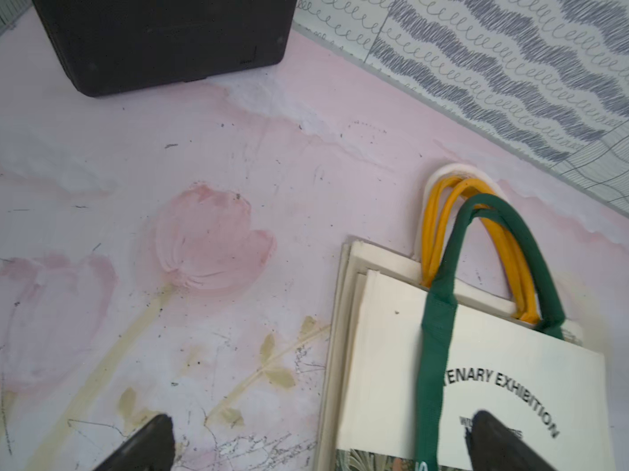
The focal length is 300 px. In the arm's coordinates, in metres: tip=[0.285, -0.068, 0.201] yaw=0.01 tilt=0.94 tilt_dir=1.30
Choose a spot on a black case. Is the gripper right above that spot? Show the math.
Black case: at (164, 42)
Going straight down, the gripper lands at: (245, 413)
Gap right in the picture ~ -0.111 m
Gap up in the picture ~ 0.296 m
Picture right, in the arm's axes = (cos(yaw), sin(yaw)) = (cos(0.01), sin(0.01)) = (1.000, 0.010)
Picture up, in the arm's axes = (-sin(yaw), cos(yaw)) = (-0.010, 1.000)
Move = gap right * picture right + gap up * picture up = -0.111 * (1.000, 0.010) + 0.296 * (-0.010, 1.000) = (-0.114, 0.295) m
Target = tip + move = (0.285, -0.068) + (-0.114, 0.295) = (0.171, 0.227) m
Length of the move = sqrt((-0.114)**2 + 0.295**2) = 0.316 m
Lined up (within 0.02 m)? 0.316 >= 0.02, so no
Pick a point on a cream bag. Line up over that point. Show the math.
Cream bag: at (503, 352)
Going straight down, the gripper lands at: (245, 413)
Gap right in the picture ~ 0.271 m
Gap up in the picture ~ 0.054 m
Picture right, in the arm's axes = (cos(yaw), sin(yaw)) = (cos(0.01), sin(0.01)) = (1.000, 0.010)
Picture up, in the arm's axes = (-sin(yaw), cos(yaw)) = (-0.010, 1.000)
Move = gap right * picture right + gap up * picture up = 0.271 * (1.000, 0.010) + 0.054 * (-0.010, 1.000) = (0.270, 0.057) m
Target = tip + move = (0.285, -0.068) + (0.270, 0.057) = (0.555, -0.011) m
Length of the move = sqrt(0.270**2 + 0.057**2) = 0.276 m
Lined up to begin with (within 0.02 m)? 0.276 >= 0.02, so no
